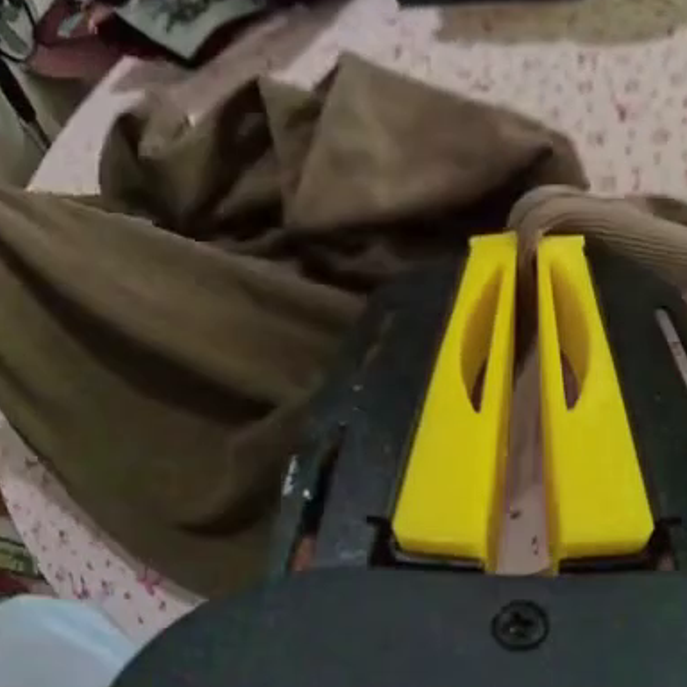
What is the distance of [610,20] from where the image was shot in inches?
16.35

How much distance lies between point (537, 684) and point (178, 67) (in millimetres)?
922

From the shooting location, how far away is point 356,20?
60.4 centimetres

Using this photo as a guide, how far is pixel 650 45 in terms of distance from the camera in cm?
37.8

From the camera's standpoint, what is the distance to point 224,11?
26.02 inches

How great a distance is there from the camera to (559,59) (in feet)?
1.382

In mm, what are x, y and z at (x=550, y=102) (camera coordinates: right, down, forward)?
(186, -225, 403)

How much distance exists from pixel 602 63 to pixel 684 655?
20.40 inches

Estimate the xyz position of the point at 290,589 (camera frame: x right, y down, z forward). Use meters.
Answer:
(-0.008, 0.030, 0.061)

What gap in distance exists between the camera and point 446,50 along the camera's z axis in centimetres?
49.7

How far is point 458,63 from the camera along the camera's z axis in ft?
1.570

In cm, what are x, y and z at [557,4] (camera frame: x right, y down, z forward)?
(23.1, -40.0, 46.1)

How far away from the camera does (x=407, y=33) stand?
0.543 meters

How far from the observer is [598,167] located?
35.3 cm
